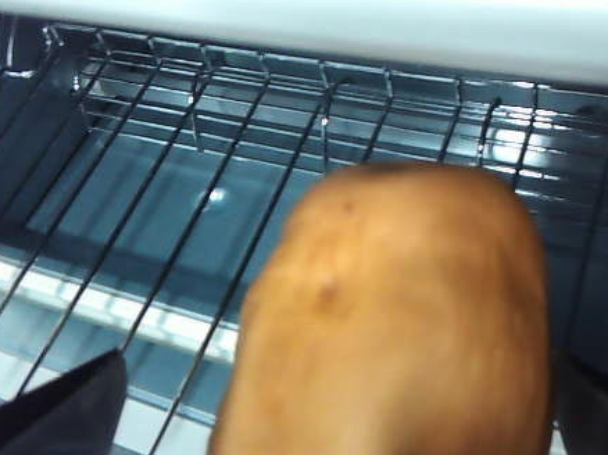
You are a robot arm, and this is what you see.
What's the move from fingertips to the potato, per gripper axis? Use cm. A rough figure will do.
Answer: Right by 1 centimeter, then up by 3 centimeters, then back by 4 centimeters.
